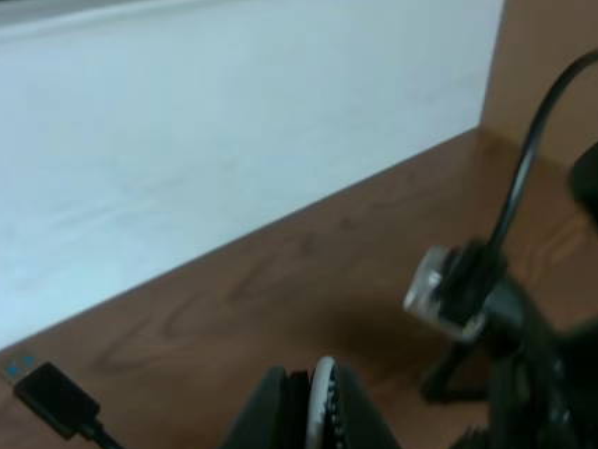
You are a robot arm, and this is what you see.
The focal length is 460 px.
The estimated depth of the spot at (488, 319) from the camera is 21.5 cm.
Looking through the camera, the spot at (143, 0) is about 48.7 cm away.
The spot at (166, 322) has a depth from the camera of 61.4 cm.
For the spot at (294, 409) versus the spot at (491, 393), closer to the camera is the spot at (294, 409).
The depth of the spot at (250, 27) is 57.7 cm.
